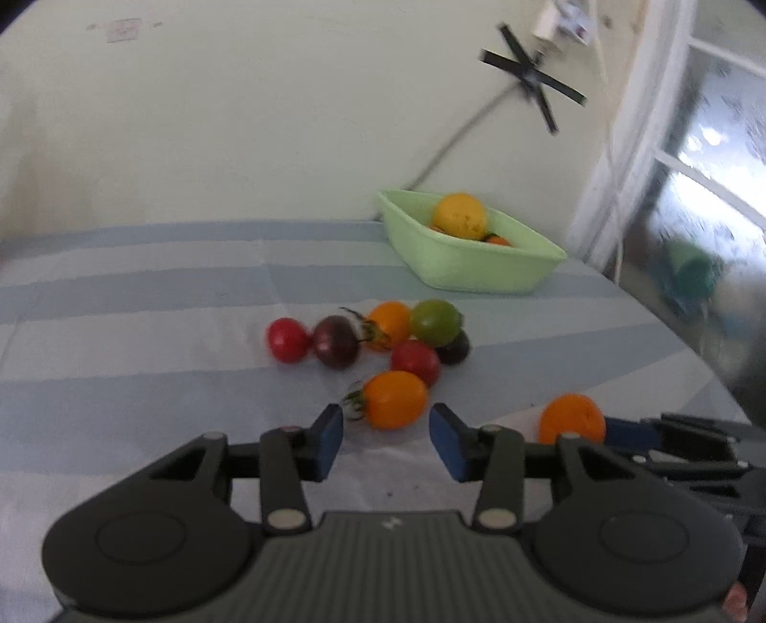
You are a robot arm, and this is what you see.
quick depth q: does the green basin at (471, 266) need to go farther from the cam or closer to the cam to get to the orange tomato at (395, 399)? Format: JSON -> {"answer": "closer"}
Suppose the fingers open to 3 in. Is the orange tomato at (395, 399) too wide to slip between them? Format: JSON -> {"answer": false}
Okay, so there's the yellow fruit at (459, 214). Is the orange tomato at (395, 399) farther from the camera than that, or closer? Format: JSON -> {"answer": "closer"}
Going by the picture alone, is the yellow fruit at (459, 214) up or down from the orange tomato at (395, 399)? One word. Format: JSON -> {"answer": "up"}
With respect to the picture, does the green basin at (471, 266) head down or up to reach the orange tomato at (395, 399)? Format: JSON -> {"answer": "down"}
